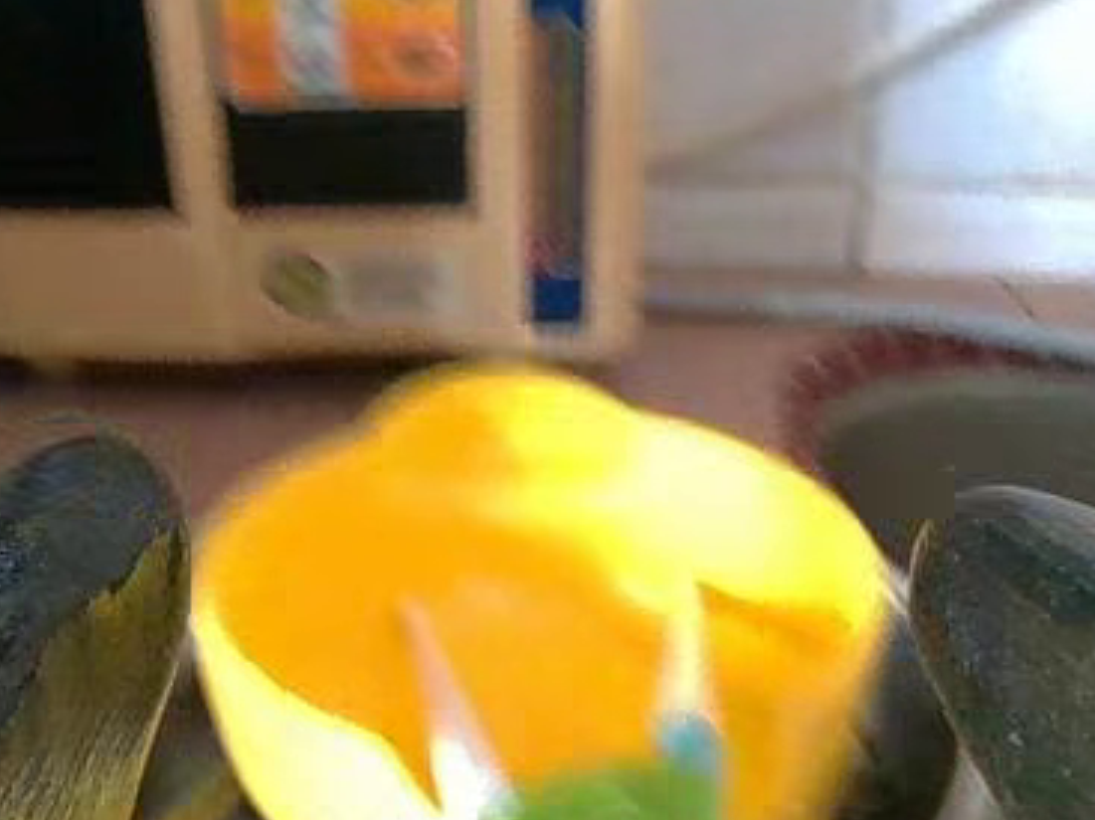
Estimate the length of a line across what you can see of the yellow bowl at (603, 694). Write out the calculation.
Real size ≈ 10.5 cm
Edge pixels: (208, 545), (838, 783)
Size in pixels = √((838 − 208)² + (783 − 545)²) = 673 px
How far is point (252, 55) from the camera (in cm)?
32.8
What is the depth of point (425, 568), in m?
0.239
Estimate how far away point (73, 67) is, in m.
0.334
